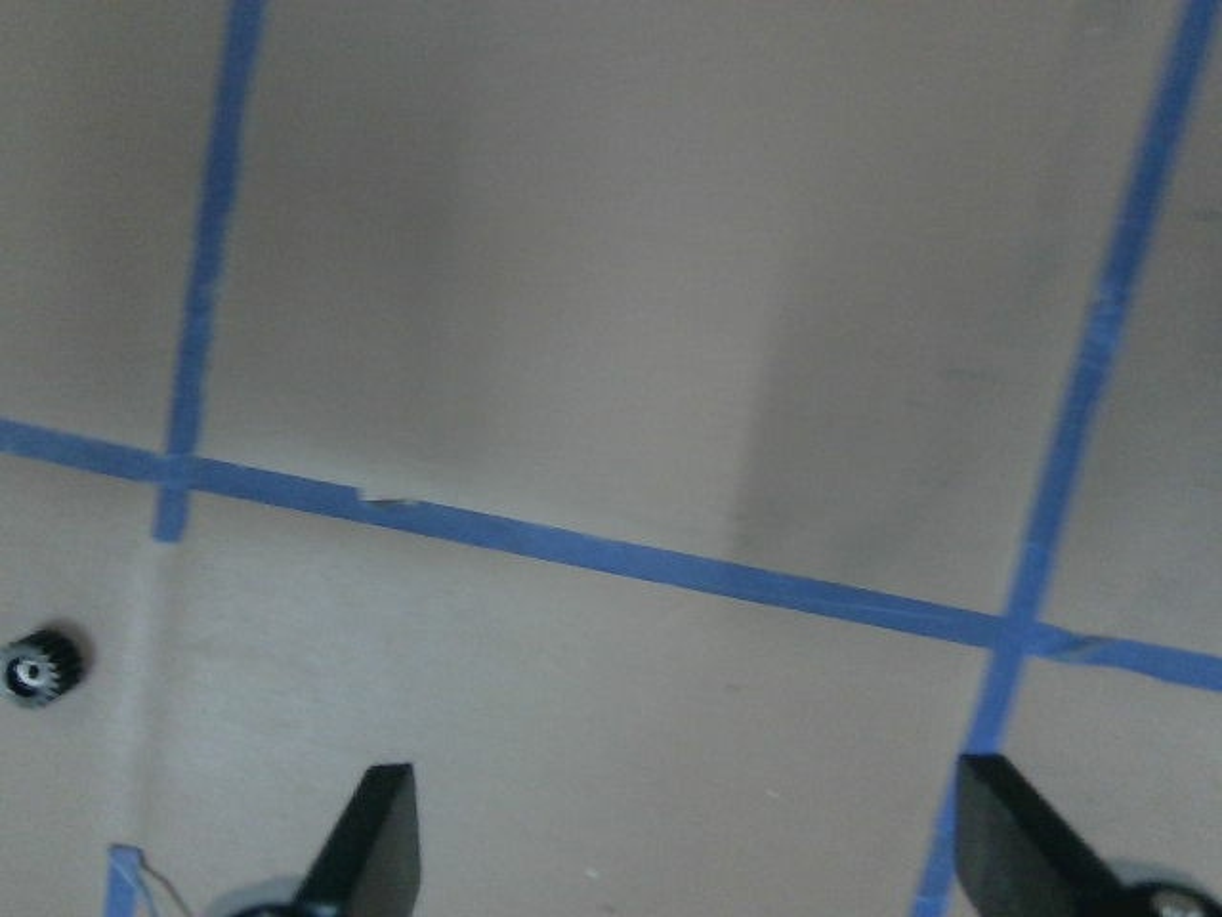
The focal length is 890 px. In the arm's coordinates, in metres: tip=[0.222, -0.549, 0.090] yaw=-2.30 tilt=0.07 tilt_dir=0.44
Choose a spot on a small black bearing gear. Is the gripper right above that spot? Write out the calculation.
Small black bearing gear: at (41, 663)
Spot straight below the gripper: (679, 630)
Error right in the image ≈ -0.193 m
Error up in the image ≈ -0.009 m
Image right, in the arm's axes = (cos(yaw), sin(yaw)) = (cos(-2.30), sin(-2.30)) = (-0.666, -0.746)
Image up, in the arm's axes = (-sin(yaw), cos(yaw)) = (0.746, -0.666)
Move = error right × image right + error up × image up = -0.193 × (-0.666, -0.746) + (-0.009) × (0.746, -0.666) = (0.122, 0.150) m
Goal = tip + move = (0.222, -0.549) + (0.122, 0.150) = (0.344, -0.399) m
Length of the move = √(0.122² + 0.150²) = 0.193 m
Lined up (within 0.02 m)? 0.193 ≥ 0.02, so no
